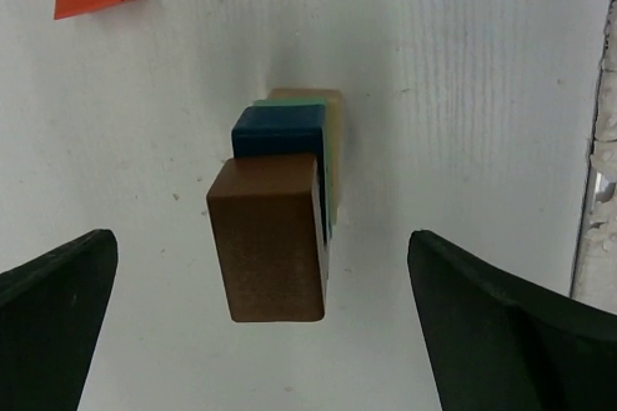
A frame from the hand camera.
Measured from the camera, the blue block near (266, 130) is 155 mm away.
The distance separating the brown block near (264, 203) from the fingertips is 25 mm.
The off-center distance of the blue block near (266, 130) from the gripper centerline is 3 mm to the right.
